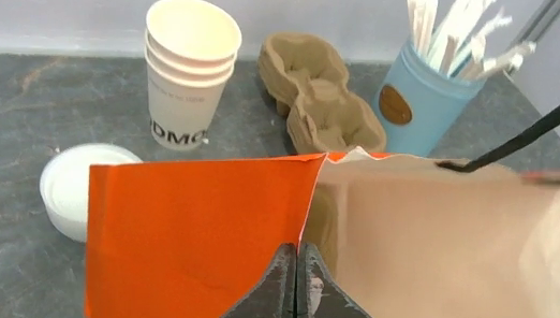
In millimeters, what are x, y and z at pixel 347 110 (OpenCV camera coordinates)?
(84, -60, 578)

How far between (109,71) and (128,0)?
0.09 metres

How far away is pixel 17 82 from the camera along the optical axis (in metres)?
0.54

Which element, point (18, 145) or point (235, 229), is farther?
point (18, 145)

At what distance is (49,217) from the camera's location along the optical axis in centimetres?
41.7

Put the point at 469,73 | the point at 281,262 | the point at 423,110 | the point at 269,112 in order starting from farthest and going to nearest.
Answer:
the point at 269,112
the point at 423,110
the point at 469,73
the point at 281,262

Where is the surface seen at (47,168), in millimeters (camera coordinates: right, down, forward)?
(-207, 9, 424)

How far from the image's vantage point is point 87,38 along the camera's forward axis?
2.002 ft

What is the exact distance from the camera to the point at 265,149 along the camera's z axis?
58.0cm

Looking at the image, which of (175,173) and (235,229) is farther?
(175,173)

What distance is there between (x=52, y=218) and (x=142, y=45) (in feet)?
0.99

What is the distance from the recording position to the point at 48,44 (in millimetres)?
593

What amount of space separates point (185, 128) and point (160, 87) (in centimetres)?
5.7

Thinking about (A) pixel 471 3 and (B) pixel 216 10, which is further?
(A) pixel 471 3

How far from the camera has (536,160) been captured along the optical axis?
2.439 feet

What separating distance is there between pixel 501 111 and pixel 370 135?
38.5cm

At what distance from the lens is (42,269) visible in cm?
40.6

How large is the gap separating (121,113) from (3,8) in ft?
0.57

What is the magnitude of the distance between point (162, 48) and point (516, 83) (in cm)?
76.5

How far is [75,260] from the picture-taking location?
42.0 centimetres

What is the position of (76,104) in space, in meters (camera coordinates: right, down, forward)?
(-0.230, -0.060, 0.542)

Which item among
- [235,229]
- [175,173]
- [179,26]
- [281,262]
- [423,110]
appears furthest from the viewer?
[423,110]

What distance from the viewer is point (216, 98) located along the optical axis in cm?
49.0
